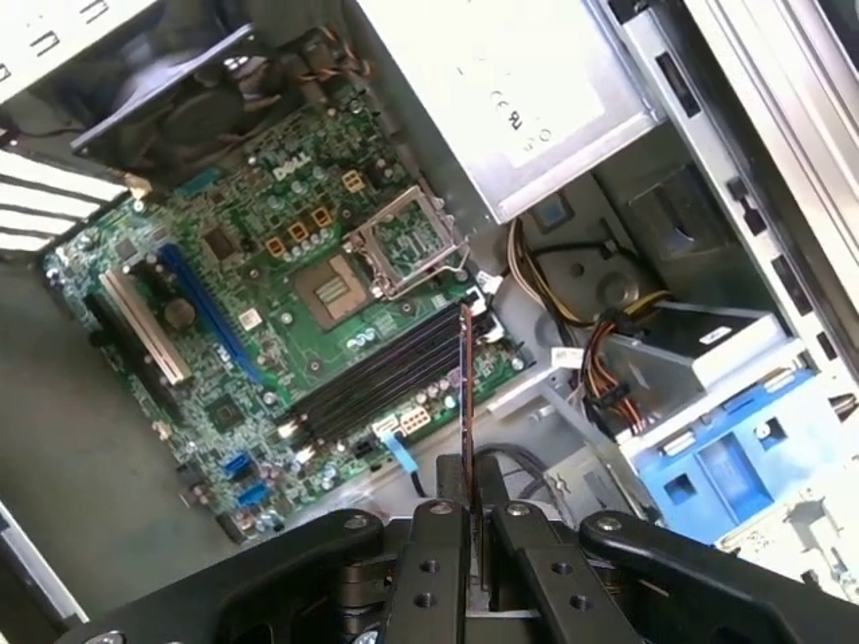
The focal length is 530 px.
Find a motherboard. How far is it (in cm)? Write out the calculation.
Location: (273, 302)
Edges: (145, 410), (451, 219)
Apparent size = √((451 − 145)² + (410 − 219)²) = 361 px
True size ≈ 25.0 cm
Depth = focal length × true size ÷ apparent size = 530 × 25.0 ÷ 361 = 36.7 cm
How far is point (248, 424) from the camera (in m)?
0.371
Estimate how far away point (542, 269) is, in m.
0.370
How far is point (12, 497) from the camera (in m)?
0.249
